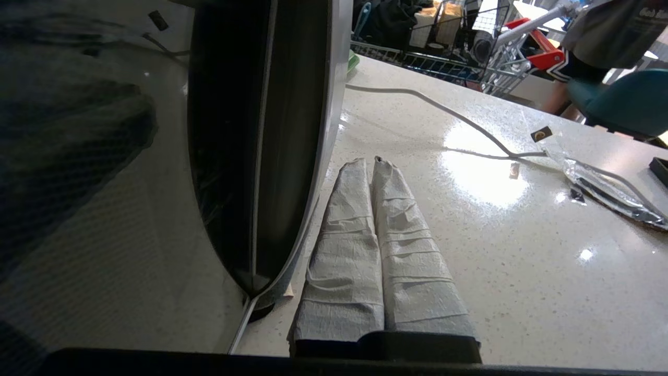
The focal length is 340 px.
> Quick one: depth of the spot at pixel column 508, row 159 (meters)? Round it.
Somewhere near 0.50 m.
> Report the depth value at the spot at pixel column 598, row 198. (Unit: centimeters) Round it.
The camera is 47 cm from the spot at pixel column 598, row 198.
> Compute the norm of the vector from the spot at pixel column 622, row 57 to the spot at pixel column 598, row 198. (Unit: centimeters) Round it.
Roughly 166 cm in a straight line.
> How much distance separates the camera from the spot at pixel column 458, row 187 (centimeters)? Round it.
Approximately 42 cm.
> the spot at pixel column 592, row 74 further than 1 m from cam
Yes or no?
Yes.
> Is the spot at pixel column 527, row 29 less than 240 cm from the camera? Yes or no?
Yes.
